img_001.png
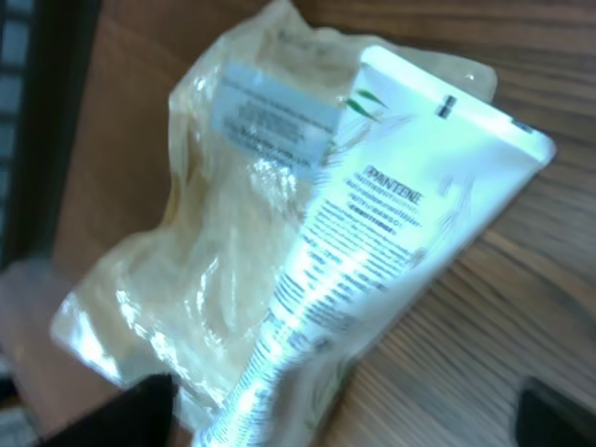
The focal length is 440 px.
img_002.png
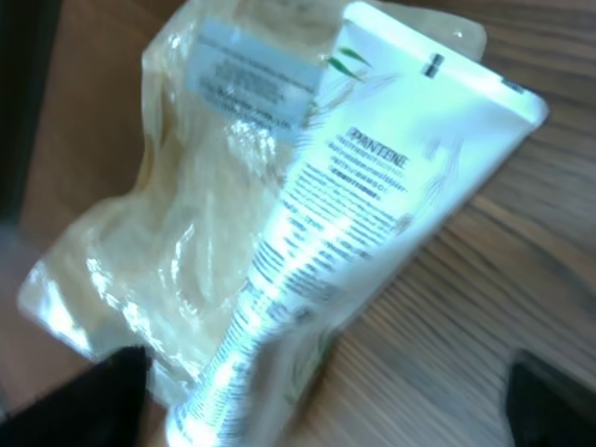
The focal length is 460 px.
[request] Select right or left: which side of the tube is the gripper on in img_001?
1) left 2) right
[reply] 1
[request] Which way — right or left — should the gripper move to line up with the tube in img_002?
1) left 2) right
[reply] 2
